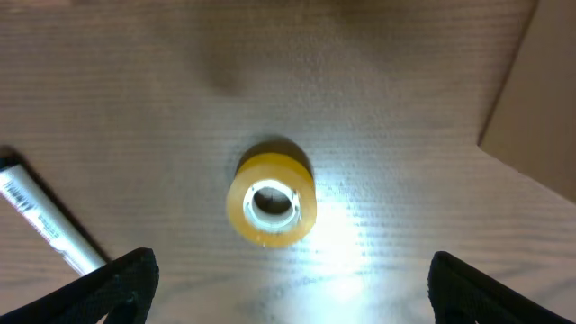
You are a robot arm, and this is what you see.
Query: To check whether a tray fits between them, you run a ruler from the white cylindrical whiteboard marker near column 21, row 190 toward the tape roll near column 273, row 171. Which way in the picture does it point, left or right?
Result: Right
Query: If columns are counted from the image's right edge, is the tape roll near column 273, row 171's column number minus the white cylindrical whiteboard marker near column 21, row 190's positive or negative?
Result: Negative
